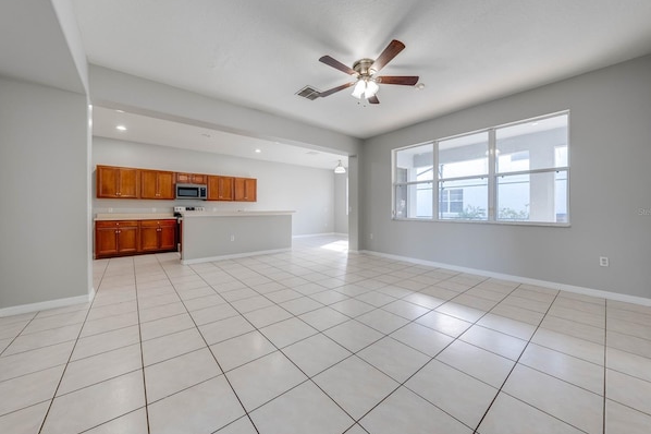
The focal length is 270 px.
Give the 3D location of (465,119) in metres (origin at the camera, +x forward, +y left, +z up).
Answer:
(4.30, -2.30, 1.60)

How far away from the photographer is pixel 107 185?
5.91 m

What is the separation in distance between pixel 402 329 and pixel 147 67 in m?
4.02

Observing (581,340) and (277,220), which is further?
(277,220)

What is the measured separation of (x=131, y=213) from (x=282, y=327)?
5.93 meters

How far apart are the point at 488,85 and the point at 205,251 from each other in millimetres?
5455

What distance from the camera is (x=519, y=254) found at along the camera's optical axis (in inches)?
149

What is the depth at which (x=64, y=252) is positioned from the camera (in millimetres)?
2985

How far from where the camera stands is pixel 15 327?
2.47 metres

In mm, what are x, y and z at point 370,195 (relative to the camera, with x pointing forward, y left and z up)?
(6047, -1040, 493)

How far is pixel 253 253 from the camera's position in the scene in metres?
6.00

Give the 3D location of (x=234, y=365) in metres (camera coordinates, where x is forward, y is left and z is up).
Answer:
(1.90, 0.63, -1.04)

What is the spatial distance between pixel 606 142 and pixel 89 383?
5.36 meters

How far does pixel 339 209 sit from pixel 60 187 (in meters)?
8.29

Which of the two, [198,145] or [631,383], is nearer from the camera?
[631,383]

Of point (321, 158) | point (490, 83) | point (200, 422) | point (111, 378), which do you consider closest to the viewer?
point (200, 422)

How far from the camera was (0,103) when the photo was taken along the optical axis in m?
2.65

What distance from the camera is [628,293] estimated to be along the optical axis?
2.99m

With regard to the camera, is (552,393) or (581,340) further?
(581,340)

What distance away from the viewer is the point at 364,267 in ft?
15.5

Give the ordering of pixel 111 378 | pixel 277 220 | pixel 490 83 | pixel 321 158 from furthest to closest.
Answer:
pixel 321 158 > pixel 277 220 > pixel 490 83 > pixel 111 378

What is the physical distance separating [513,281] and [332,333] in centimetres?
302

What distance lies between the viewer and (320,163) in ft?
29.8
